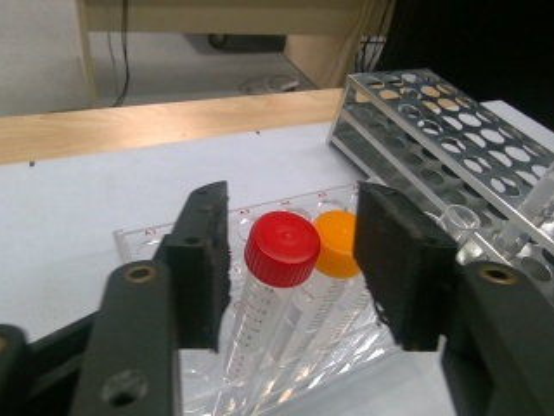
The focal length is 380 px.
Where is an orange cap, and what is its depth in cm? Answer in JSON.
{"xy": [334, 222], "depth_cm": 12.2}
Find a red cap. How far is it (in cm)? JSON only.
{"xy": [283, 241], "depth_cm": 10.5}
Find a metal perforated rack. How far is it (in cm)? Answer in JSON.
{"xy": [426, 141], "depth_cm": 27.2}
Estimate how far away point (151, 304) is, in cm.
6.4
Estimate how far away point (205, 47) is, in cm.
217.4
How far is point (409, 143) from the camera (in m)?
0.299
